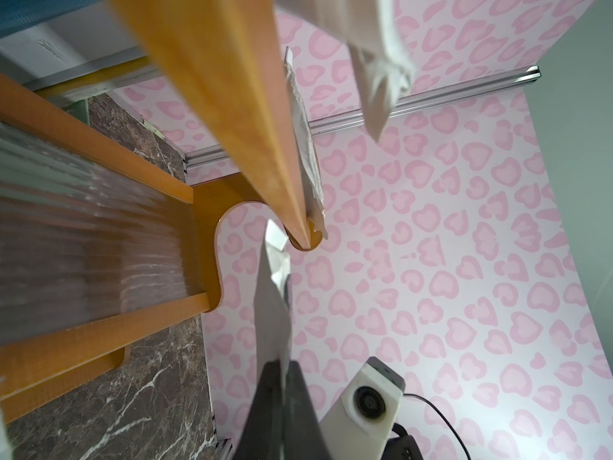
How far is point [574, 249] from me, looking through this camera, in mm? 701 mm
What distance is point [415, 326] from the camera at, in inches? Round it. 27 in
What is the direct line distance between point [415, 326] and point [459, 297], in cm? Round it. 13 cm
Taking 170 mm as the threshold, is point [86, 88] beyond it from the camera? Yes
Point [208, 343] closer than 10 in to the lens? No
